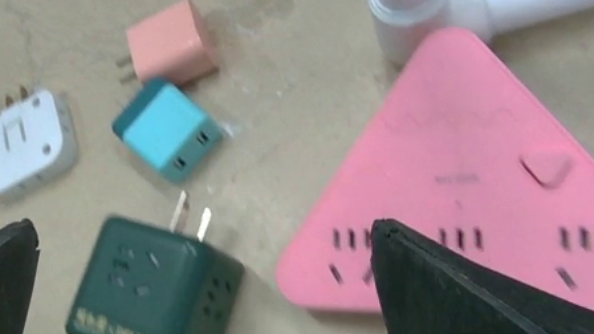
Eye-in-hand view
<question>Cropping away the half of the image without the pink triangular socket at (462, 131), which half would be kept, left or right?</question>
<answer>right</answer>
<question>To slide the dark green cube socket at (162, 281) toward the pink triangular socket at (462, 131), which way should I push it, left or right, from the camera's view?</question>
<answer>right</answer>
<question>If you moved straight from the lens to each object at the same pace, which trip, to the dark green cube socket at (162, 281) or the white adapter at (25, 145), would be quicker?</question>
<answer>the dark green cube socket</answer>
<question>On a slide of this picture viewed from its reverse side, which way from the white adapter at (25, 145) is the teal adapter at (169, 131), left or right?</question>
<answer>left</answer>
<question>Sorting objects by depth in ascending order, with depth measured from the camera, which comes last, the dark green cube socket at (162, 281) or the white adapter at (25, 145)?</question>
<answer>the white adapter</answer>
<question>Would the dark green cube socket at (162, 281) have a bigger row number than the pink triangular socket at (462, 131) in an image array where row 0 is the top?</question>
<answer>yes</answer>
